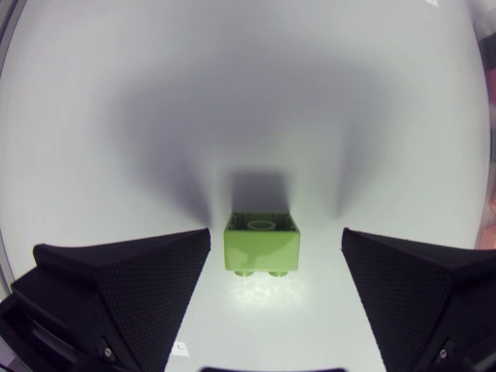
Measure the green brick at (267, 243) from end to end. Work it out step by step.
Real span ≈ 3.1 cm
Edge pixels: (223, 243), (298, 244)
Span in pixels = √((298 − 223)² + (244 − 243)²) = 75 px
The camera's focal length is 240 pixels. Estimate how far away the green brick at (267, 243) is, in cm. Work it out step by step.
Distance from the camera = focal length × real span ÷ span in pixels = 240 × 3.1 ÷ 75 = 9.9 cm
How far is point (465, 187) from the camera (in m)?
0.137
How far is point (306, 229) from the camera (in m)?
0.128
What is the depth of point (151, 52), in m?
0.109
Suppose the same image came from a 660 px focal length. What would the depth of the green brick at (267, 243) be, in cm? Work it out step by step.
Distance from the camera = focal length × real span ÷ span in pixels = 660 × 3.1 ÷ 75 = 27.3 cm
